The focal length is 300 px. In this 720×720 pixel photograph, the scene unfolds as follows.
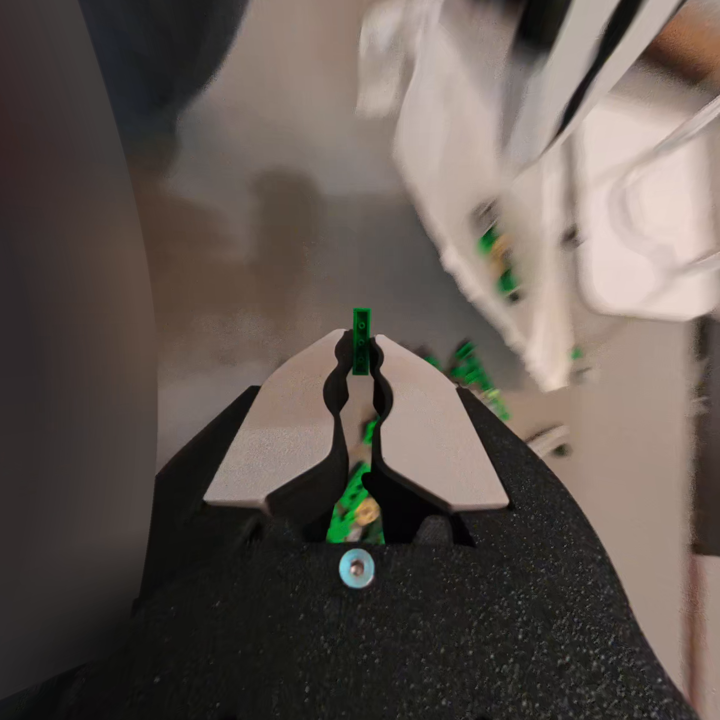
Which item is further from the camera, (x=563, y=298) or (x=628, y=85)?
(x=628, y=85)

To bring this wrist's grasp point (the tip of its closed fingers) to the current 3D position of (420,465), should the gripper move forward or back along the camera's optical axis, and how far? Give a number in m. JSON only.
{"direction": "back", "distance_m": 0.073}

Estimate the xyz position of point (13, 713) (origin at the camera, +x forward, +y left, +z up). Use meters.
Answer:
(0.062, 0.071, -0.072)

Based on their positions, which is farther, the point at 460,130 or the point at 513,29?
the point at 460,130

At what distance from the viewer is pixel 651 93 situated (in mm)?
345

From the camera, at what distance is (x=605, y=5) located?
3.48 inches

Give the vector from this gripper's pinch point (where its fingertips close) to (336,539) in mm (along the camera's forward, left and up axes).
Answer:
(69, 17, -136)

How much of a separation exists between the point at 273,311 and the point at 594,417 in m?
0.308

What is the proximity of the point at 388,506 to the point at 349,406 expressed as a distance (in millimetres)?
160

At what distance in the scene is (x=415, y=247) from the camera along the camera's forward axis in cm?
25.9

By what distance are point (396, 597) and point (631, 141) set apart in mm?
485

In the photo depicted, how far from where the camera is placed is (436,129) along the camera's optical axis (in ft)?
0.460

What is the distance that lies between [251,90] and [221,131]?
0.144 feet

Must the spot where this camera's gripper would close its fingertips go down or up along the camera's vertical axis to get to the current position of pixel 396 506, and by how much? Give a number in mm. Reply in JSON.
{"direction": "down", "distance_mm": 44}

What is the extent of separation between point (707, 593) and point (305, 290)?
0.481m

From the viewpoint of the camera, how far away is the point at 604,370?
295 mm

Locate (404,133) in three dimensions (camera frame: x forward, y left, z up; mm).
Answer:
(140, -20, 105)

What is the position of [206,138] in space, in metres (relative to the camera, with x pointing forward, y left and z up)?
(0.226, 0.115, 0.166)

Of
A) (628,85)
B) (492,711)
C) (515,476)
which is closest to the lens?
(492,711)

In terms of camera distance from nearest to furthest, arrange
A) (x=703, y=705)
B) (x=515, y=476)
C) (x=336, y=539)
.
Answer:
(x=515, y=476) → (x=336, y=539) → (x=703, y=705)

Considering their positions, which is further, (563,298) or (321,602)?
(563,298)

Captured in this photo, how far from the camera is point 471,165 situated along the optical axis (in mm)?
147

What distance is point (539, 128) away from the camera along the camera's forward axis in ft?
0.385

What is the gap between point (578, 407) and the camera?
0.930 feet

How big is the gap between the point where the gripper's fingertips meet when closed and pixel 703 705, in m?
0.482

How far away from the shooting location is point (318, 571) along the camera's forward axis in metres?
0.049

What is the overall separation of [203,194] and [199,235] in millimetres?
32
